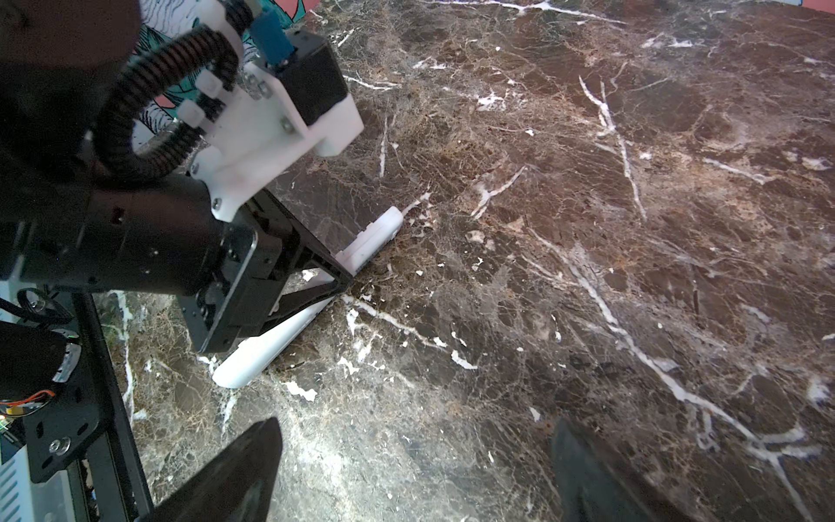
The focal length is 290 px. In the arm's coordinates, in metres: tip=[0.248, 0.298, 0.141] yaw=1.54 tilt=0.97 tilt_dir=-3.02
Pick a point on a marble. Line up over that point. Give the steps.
Marble: at (601, 278)
Where the gripper would land: (451, 436)
Error right in the picture ≈ 0.122 m
Error up in the picture ≈ 0.101 m
Picture right, in the arm's axes = (cos(yaw), sin(yaw)) = (cos(1.54), sin(1.54)) = (0.031, 1.000)
Picture up, in the arm's axes = (-sin(yaw), cos(yaw)) = (-1.000, 0.031)
Move = error right × picture right + error up × picture up = 0.122 × (0.031, 1.000) + 0.101 × (-1.000, 0.031) = (-0.097, 0.125) m
Target = tip + move = (0.248, 0.298) + (-0.097, 0.125) = (0.151, 0.423) m
Distance to move = √((-0.097)² + 0.125²) = 0.158 m
Lined up to begin with (within 0.02 m)? 0.158 ≥ 0.02, so no
